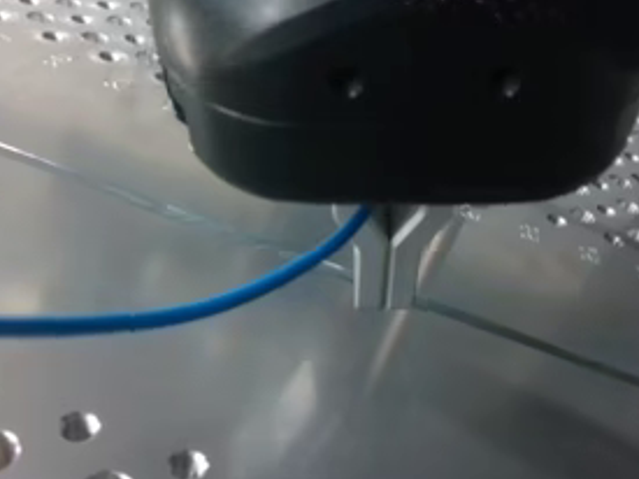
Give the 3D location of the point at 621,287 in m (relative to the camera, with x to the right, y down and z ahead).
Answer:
(0.092, 0.015, 0.214)

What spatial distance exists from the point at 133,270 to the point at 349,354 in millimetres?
52

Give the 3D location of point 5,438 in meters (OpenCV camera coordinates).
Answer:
(-0.052, 0.033, 0.118)

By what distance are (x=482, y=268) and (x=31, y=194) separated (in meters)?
0.12

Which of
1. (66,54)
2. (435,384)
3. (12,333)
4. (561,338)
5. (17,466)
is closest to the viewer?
(17,466)

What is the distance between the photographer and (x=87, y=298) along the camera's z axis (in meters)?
0.15

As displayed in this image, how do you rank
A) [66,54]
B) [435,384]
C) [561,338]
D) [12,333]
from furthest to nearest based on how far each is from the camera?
[66,54], [561,338], [435,384], [12,333]

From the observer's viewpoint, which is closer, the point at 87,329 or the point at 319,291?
the point at 87,329

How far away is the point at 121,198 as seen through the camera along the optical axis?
7.09 inches

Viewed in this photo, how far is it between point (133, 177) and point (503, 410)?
4.35 inches

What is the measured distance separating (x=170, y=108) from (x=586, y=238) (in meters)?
0.14

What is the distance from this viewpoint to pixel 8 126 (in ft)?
0.63

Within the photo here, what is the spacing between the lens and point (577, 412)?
0.16 meters

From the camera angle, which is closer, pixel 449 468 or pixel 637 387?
pixel 449 468

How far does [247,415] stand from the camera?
13.6cm

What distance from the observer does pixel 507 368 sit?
0.17 meters

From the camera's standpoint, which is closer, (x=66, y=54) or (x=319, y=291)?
(x=319, y=291)

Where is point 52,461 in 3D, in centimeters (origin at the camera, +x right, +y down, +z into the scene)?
(-4.4, 3.7, 11.7)

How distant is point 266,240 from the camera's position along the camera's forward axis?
7.18 inches

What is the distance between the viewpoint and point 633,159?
11.93 inches

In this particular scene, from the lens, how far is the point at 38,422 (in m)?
0.12

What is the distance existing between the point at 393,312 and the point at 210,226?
0.05m
